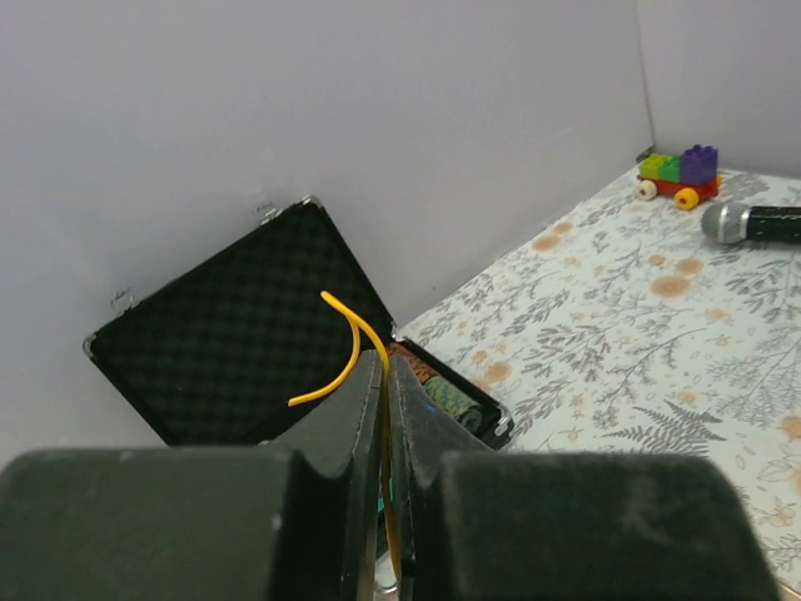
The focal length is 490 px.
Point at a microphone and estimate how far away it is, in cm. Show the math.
Location: (727, 222)
Opposite edges: (750, 207), (750, 239)
Size in pixels = 239 - 207 = 32 px
Real size: about 3.6 cm
Distance from the camera = focal length * real size / size in pixels = 490 * 3.6 / 32 = 55.1 cm
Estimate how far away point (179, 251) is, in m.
0.56
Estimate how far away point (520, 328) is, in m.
0.61
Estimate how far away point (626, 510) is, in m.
0.03
